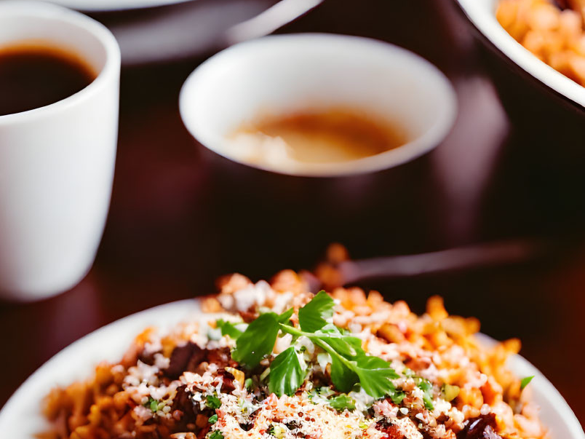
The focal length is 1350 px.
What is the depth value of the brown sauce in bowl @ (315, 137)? Roughly 53.7 centimeters.
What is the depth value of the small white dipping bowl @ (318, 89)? Roughly 54.1 centimeters.
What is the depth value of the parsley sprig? Roughly 41.4 centimeters.
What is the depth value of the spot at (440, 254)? Roughly 50.3 centimeters.
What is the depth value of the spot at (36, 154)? Roughly 45.7 centimeters.
